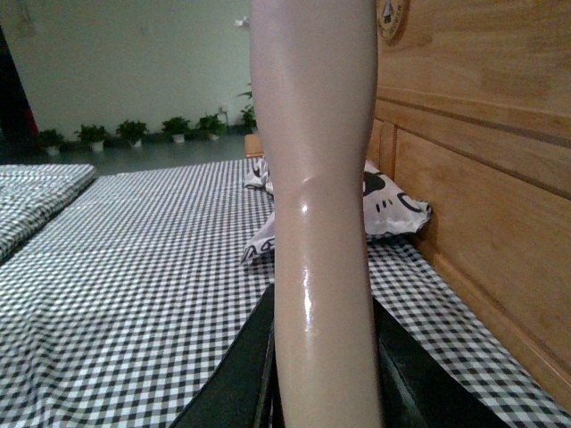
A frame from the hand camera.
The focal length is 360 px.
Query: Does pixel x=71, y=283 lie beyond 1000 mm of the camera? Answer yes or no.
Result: No
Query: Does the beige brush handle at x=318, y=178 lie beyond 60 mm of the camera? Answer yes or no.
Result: Yes
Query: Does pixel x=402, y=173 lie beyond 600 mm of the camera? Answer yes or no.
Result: Yes
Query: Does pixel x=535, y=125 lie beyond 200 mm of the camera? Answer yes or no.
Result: Yes
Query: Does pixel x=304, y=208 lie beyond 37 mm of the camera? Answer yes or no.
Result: Yes
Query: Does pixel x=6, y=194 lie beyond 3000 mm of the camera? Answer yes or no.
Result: No
